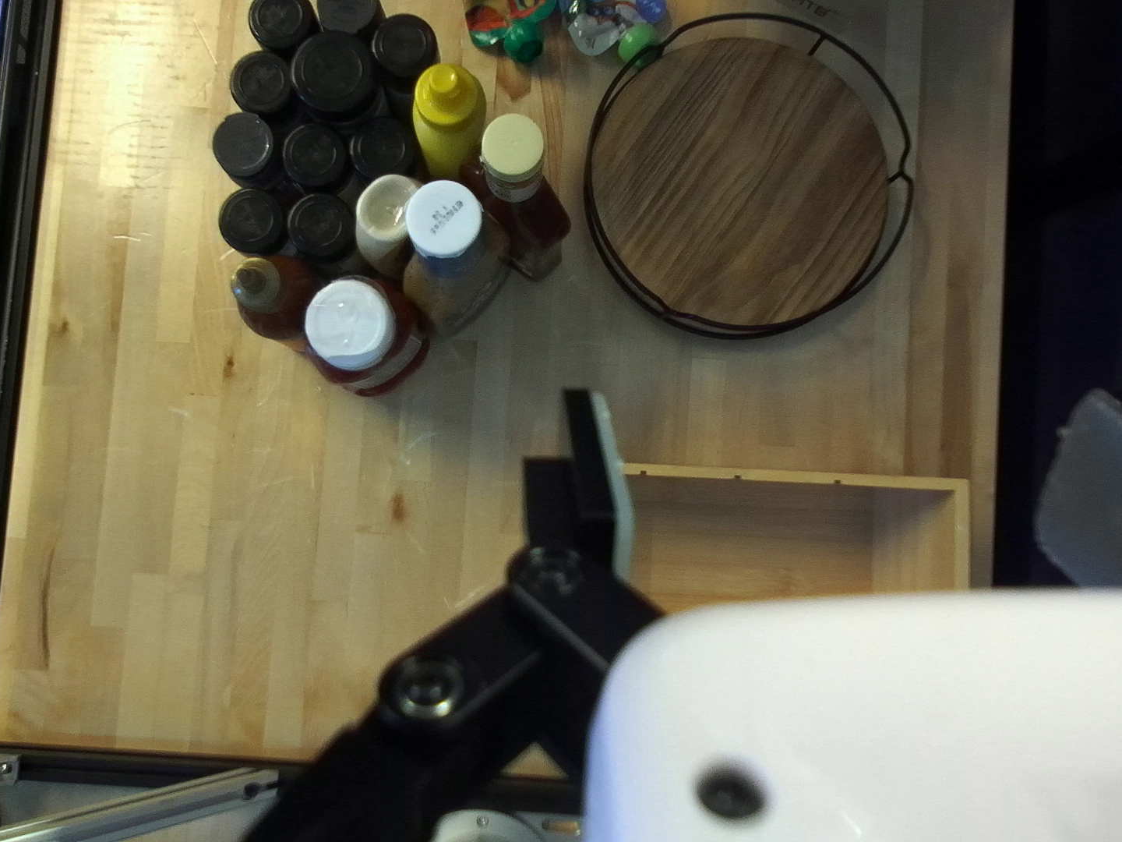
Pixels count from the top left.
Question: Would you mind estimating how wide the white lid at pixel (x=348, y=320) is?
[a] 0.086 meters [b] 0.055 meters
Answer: b

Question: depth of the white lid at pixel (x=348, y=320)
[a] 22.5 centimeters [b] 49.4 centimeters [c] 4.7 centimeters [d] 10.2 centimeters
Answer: b

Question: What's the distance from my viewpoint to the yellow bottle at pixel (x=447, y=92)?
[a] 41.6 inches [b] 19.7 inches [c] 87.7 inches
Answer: b

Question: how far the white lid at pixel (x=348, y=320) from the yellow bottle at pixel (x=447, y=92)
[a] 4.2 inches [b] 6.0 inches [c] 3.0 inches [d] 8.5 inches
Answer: b

